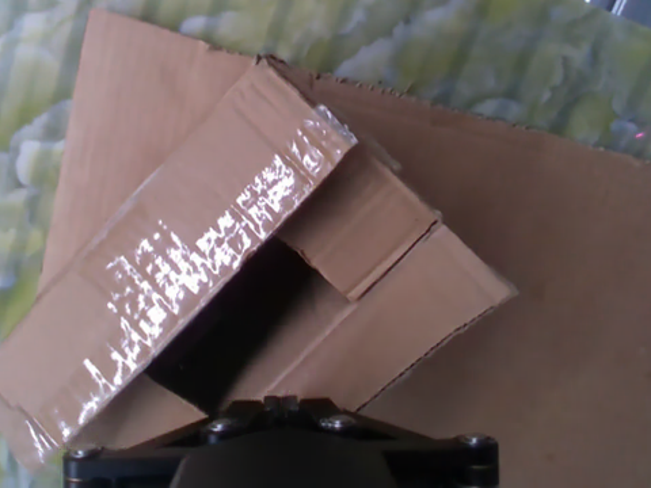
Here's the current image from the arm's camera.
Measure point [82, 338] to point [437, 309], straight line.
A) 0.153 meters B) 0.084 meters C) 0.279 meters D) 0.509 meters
A)
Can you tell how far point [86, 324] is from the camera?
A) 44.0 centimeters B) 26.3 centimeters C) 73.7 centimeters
B)
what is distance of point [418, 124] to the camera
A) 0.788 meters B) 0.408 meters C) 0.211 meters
B)
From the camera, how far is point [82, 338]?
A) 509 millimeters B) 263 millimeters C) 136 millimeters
B)
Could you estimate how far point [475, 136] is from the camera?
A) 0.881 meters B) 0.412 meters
B)
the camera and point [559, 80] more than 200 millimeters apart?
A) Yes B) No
A)
